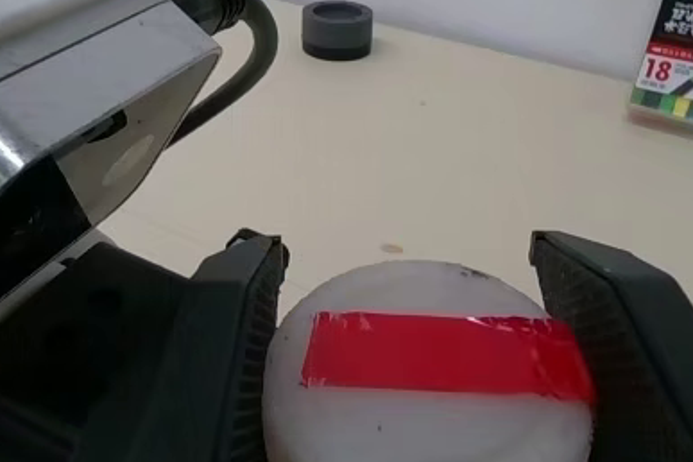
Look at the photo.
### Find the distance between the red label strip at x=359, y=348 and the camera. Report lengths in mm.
77 millimeters

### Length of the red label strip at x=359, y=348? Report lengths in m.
0.030 meters

